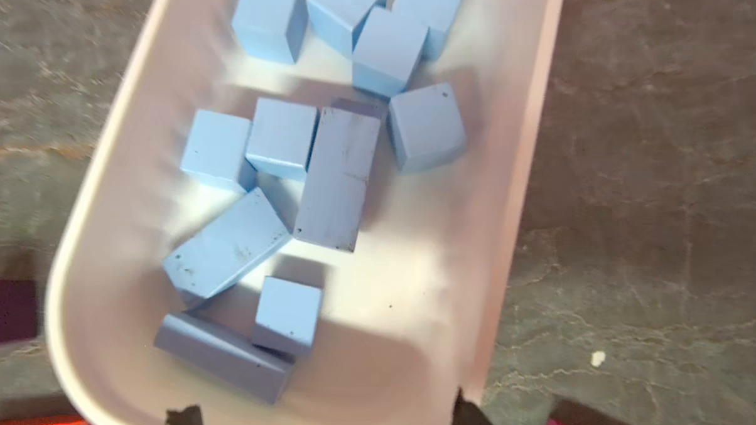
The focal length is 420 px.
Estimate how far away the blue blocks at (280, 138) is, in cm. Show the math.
Actual size ≈ 3.1 cm
Opposite edges: (250, 131), (312, 146)
Size in the image = √((312 - 250)² + (146 - 131)²) = 64 px
Distance from the camera = focal length × actual size / size in the image = 420 × 3.1 / 64 = 20.3 cm
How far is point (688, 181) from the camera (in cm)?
21.3
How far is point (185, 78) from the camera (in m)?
0.203
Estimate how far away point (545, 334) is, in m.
0.205
